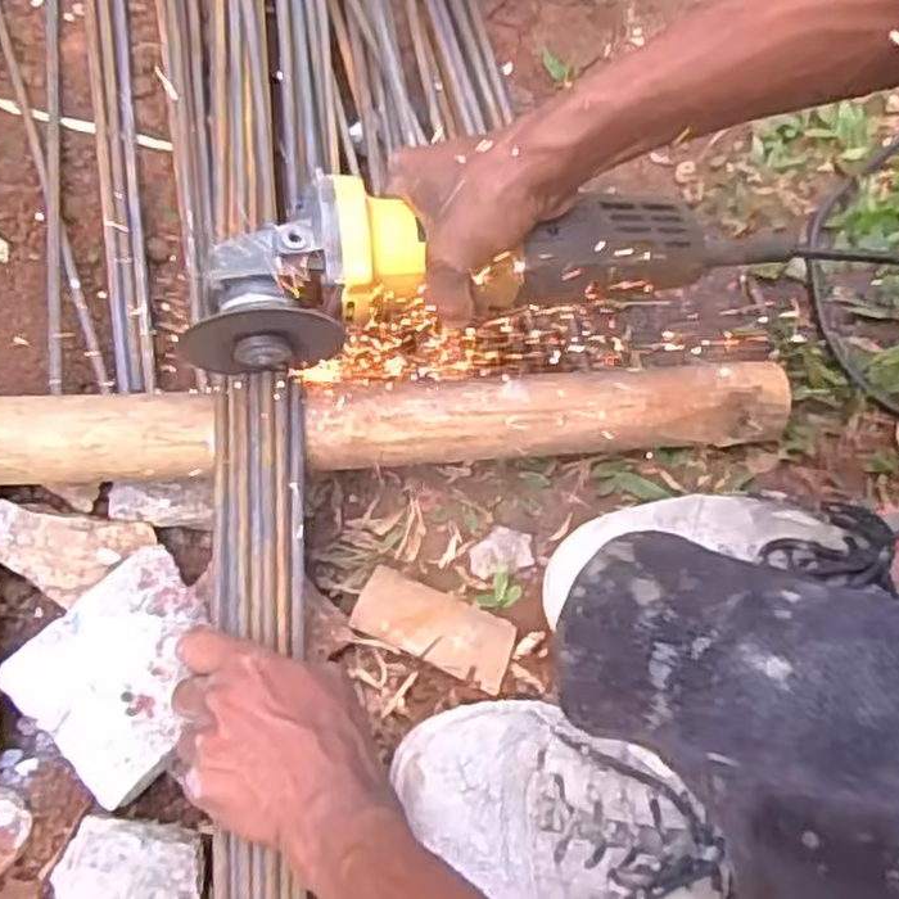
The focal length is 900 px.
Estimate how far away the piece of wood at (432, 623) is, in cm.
51.7
